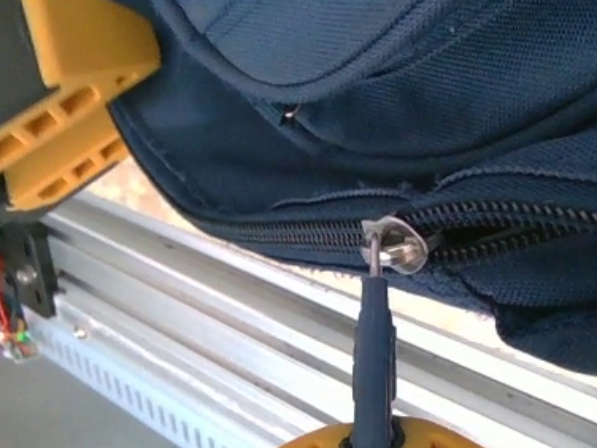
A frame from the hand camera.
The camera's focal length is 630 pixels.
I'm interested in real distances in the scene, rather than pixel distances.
The straight-line distance between pixel column 519, row 91 and pixel column 462, row 11 is 2.0 cm.
In this image, the depth of pixel column 402, row 339 is roughly 24.2 cm.
Measured from the camera, pixel column 15, row 307 is 45.6 cm away.
Comparing pixel column 269, row 299 and pixel column 519, row 91, the smaller distance from the camera belongs to pixel column 519, row 91.
The distance between the camera and pixel column 473, row 382 comes out to 22.5 cm.
